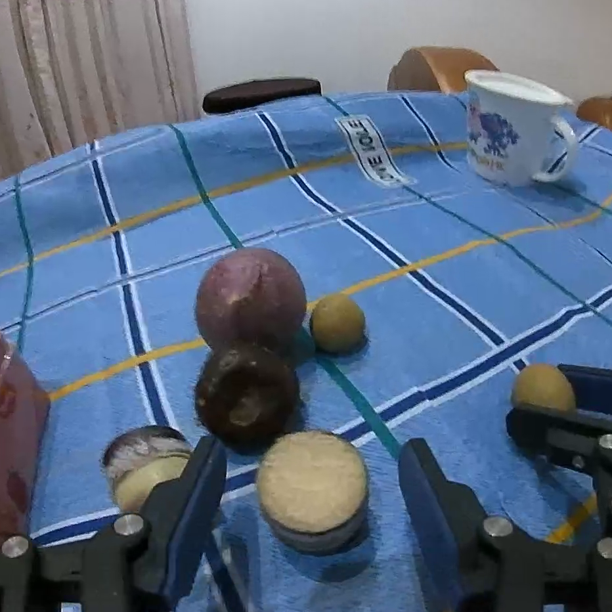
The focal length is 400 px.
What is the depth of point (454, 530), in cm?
7.4
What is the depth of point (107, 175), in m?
0.285
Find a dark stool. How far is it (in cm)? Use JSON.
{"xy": [248, 94], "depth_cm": 170.0}
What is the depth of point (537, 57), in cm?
176.7
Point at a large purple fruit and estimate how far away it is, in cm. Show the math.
Position in the image: (252, 295)
Edge pixels: (197, 297), (305, 300)
Size in pixels = √((305 - 197)² + (300 - 297)²) = 108 px
True size ≈ 4.5 cm
Distance from the camera = focal length · true size / size in pixels = 400 · 4.5 / 108 = 16.7 cm
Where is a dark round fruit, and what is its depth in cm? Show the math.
Position in the image: (245, 387)
Edge pixels: (202, 371), (288, 420)
Size in pixels = √((288 - 202)² + (420 - 371)²) = 99 px
True size ≈ 3.7 cm
Distance from the camera = focal length · true size / size in pixels = 400 · 3.7 / 99 = 14.9 cm
